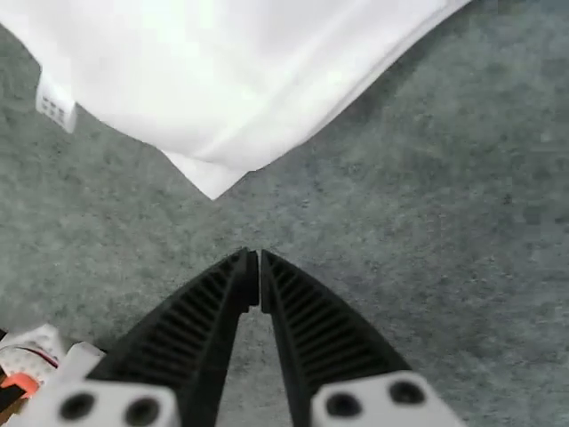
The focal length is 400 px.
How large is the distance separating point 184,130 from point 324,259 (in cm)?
8.8

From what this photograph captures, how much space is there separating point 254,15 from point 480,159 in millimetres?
99

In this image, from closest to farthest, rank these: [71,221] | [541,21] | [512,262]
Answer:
[541,21] → [512,262] → [71,221]

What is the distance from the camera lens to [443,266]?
186mm

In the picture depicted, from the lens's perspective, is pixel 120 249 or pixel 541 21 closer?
pixel 541 21

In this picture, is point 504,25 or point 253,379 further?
point 253,379

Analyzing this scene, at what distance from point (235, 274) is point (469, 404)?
19.7 centimetres

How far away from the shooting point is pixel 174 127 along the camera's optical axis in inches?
6.24

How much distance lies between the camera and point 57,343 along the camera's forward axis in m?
0.241

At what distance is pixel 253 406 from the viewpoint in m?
0.272

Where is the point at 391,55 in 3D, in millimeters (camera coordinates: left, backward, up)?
(-38, -139, 53)

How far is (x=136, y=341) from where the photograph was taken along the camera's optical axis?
0.091 meters

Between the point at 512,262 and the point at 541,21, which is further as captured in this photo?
the point at 512,262

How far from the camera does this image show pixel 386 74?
143 mm

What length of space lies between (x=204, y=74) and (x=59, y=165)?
0.087 m

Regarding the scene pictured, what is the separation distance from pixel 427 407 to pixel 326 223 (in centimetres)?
11.4

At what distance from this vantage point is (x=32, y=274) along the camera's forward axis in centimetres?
22.8

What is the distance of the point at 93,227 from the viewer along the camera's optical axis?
0.204m

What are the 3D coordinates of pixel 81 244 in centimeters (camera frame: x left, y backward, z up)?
(10.4, -21.2, -1.8)

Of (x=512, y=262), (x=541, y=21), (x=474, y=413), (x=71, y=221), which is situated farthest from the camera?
(x=474, y=413)

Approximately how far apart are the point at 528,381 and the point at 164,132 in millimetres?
227

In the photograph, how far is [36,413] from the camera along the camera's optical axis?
71 millimetres

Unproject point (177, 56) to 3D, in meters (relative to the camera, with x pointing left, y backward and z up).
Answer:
(0.038, -0.148, 0.056)
